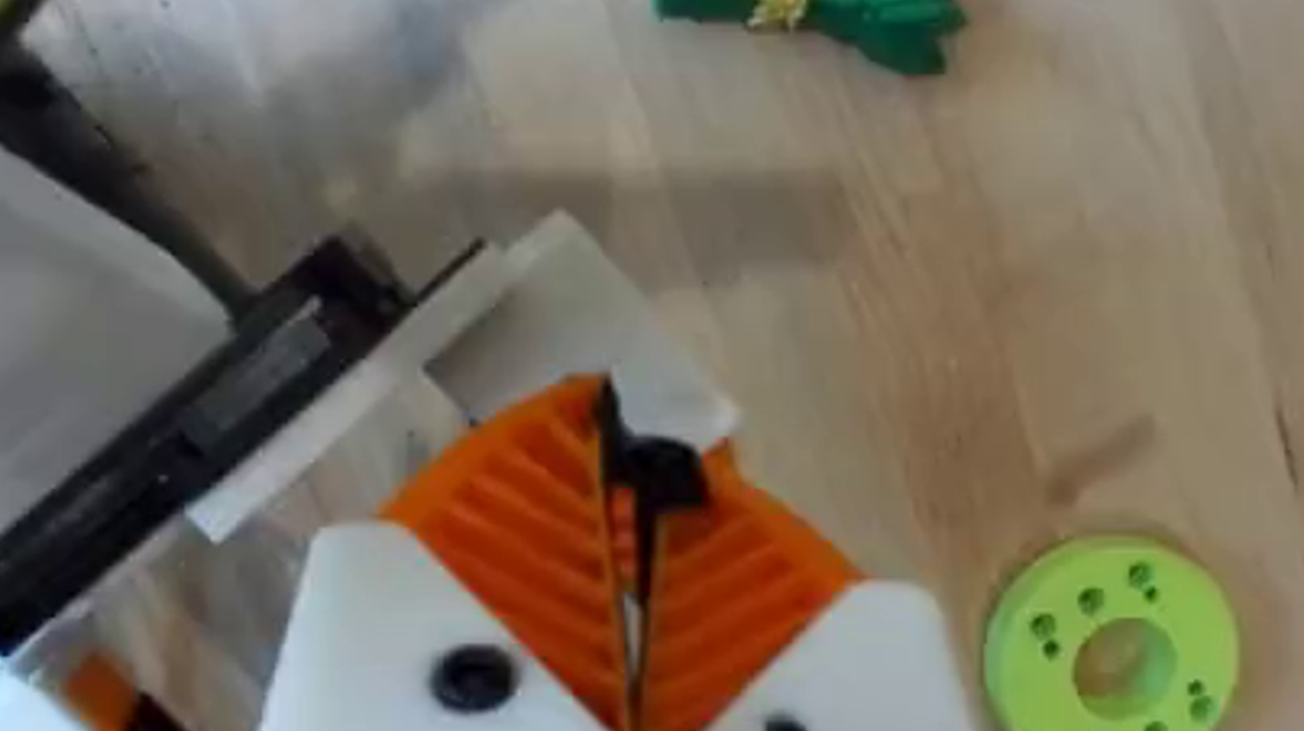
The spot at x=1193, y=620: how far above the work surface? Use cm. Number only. 2.0
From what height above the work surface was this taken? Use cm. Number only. 39.6
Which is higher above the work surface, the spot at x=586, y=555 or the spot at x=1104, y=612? spot at x=586, y=555
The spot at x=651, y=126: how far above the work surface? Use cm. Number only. 0.0
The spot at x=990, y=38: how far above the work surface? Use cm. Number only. 0.0
